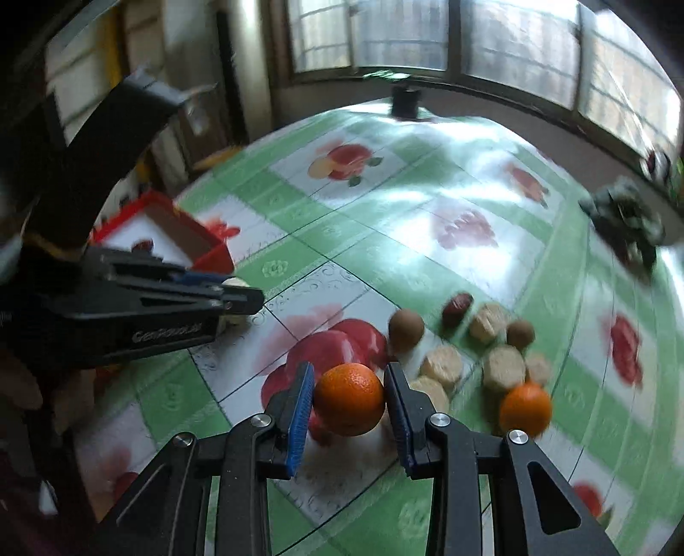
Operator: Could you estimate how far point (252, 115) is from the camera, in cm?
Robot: I'd estimate 142 cm.
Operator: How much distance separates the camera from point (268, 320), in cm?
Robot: That's 18 cm.
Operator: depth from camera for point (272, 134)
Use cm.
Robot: Close to 36 cm.
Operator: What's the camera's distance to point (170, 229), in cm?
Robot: Point (170, 229) sits about 27 cm away.
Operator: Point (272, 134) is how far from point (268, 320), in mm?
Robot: Approximately 352 mm.
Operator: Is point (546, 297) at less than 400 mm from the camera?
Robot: yes
